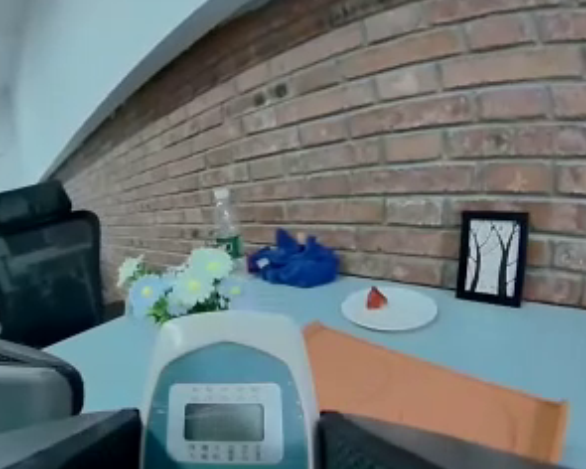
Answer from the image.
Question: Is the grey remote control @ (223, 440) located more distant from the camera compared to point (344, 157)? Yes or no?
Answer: no

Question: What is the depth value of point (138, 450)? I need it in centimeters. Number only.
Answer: 7.1

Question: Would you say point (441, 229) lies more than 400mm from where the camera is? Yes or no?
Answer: yes

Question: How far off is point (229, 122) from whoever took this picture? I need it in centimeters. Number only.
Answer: 82.3

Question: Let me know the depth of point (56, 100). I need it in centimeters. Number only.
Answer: 145.2

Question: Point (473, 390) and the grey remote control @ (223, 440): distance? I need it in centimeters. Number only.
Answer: 21.7

